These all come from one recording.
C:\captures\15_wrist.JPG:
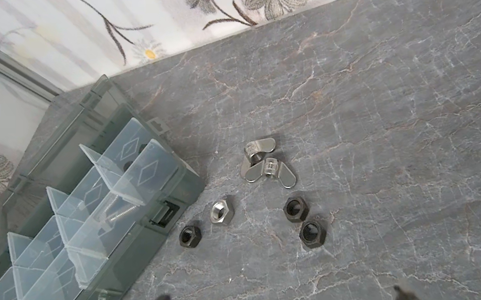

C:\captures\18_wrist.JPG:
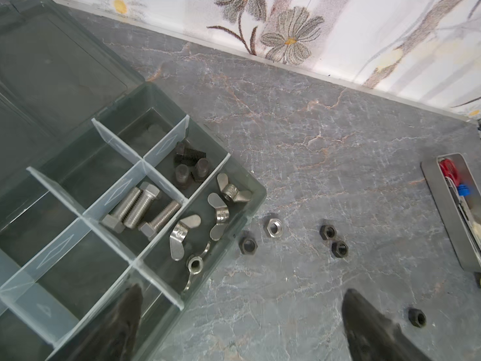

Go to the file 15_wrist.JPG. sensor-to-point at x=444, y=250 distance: 227 millimeters
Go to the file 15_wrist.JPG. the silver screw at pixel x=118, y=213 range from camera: 412 millimeters
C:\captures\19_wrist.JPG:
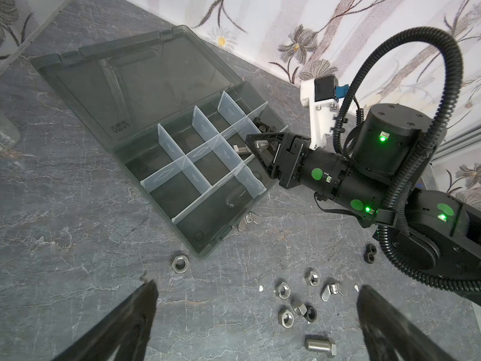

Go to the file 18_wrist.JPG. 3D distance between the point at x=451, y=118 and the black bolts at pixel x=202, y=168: 619 millimeters
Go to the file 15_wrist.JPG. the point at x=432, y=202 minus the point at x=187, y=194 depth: -135 millimeters
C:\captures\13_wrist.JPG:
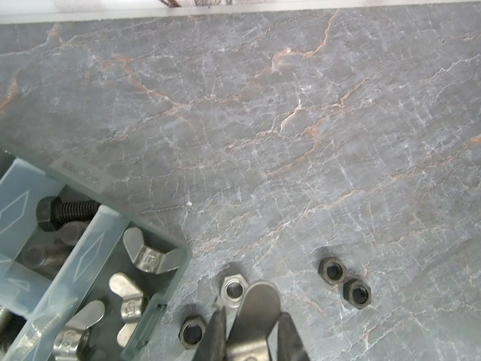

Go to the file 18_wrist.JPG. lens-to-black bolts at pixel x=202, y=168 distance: 259 millimeters
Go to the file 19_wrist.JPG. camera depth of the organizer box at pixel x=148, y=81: 412 millimeters
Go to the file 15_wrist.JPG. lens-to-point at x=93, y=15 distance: 587 millimeters
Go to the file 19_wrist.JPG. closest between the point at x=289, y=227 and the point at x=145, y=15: the point at x=289, y=227
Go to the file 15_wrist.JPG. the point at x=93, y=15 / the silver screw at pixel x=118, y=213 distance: 360 millimeters
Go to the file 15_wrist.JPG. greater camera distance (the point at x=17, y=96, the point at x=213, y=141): the point at x=17, y=96
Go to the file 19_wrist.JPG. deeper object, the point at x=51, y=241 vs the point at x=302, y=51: the point at x=302, y=51
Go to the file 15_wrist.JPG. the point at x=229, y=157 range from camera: 393 millimeters
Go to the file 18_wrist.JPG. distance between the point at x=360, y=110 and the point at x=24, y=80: 530 millimeters
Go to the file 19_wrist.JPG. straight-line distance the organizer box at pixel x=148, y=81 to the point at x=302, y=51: 393 millimeters
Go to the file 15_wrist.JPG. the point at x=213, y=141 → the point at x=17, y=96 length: 571 millimeters
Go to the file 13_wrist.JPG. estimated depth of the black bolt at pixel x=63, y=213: 199 millimeters
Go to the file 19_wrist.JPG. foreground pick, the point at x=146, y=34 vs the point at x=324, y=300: the point at x=324, y=300
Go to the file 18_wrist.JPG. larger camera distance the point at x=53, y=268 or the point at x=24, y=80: the point at x=24, y=80
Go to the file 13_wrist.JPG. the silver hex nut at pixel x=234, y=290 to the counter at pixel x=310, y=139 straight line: 155 millimeters
